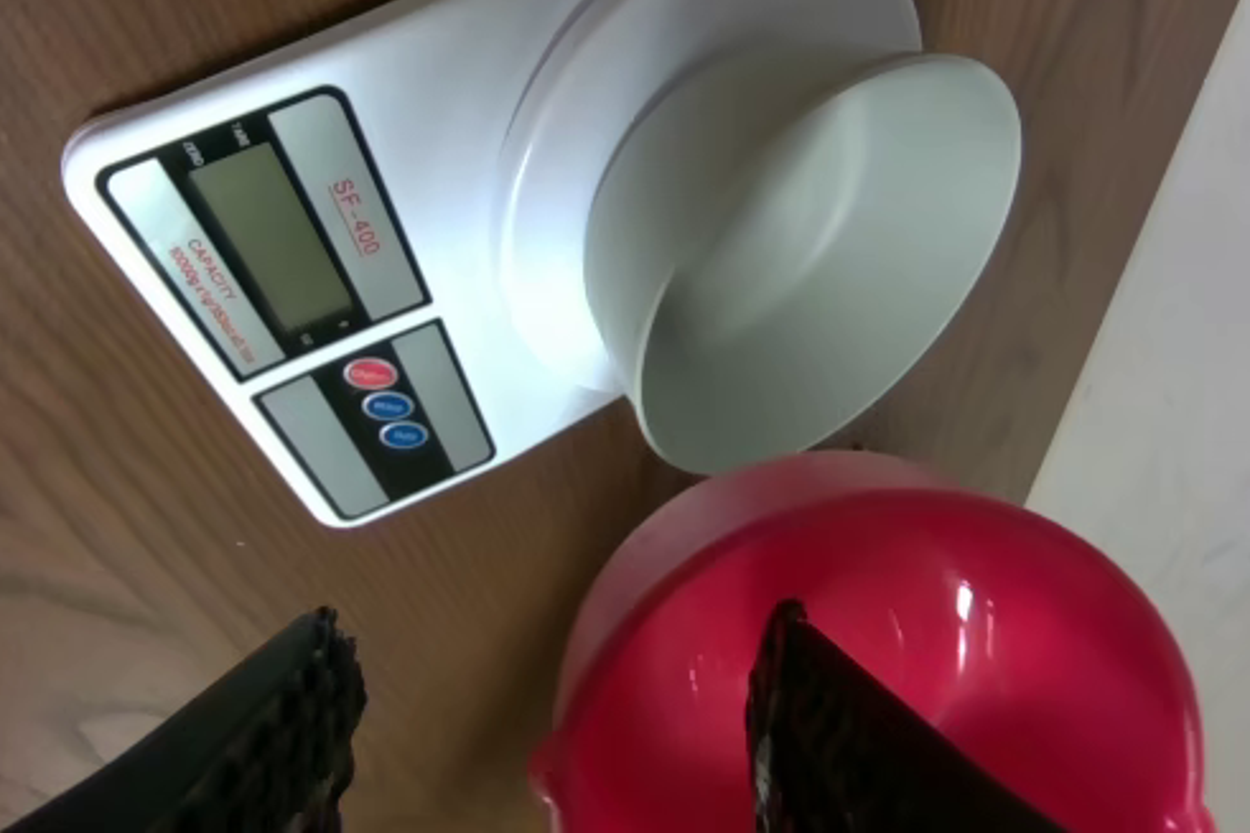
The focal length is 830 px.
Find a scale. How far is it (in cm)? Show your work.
Position in the image: (492, 217)
Edges: (210, 381), (981, 66)
Size in the image = √((981 − 210)² + (381 − 66)²) = 833 px
True size ≈ 19.8 cm
Depth = focal length × true size / size in the image = 830 × 19.8 / 833 = 19.7 cm
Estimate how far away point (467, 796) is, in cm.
50.1
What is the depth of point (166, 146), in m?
0.171
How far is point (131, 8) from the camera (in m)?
0.167
